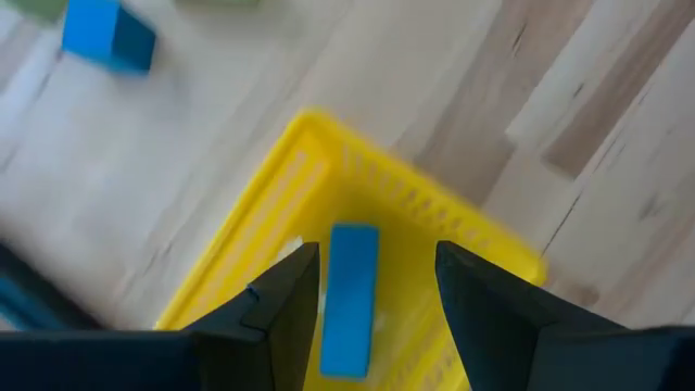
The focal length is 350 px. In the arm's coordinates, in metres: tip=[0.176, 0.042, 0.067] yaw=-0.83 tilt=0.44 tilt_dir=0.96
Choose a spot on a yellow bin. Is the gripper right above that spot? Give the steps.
Yellow bin: at (272, 217)
Spot straight below the gripper: (385, 245)
Offset right in the picture: about -0.055 m
Offset up in the picture: about 0.015 m
Picture right, in the arm's axes = (cos(yaw), sin(yaw)) = (cos(-0.83), sin(-0.83)) = (0.675, -0.738)
Picture up, in the arm's axes = (-sin(yaw), cos(yaw)) = (0.738, 0.675)
Move = offset right * picture right + offset up * picture up = -0.055 * (0.675, -0.738) + 0.015 * (0.738, 0.675) = (-0.026, 0.051) m
Target = tip + move = (0.176, 0.042) + (-0.026, 0.051) = (0.150, 0.093) m
Length of the move = sqrt((-0.026)^2 + 0.051^2) = 0.057 m
Lined up (within 0.02 m)? 0.057 >= 0.02, so no
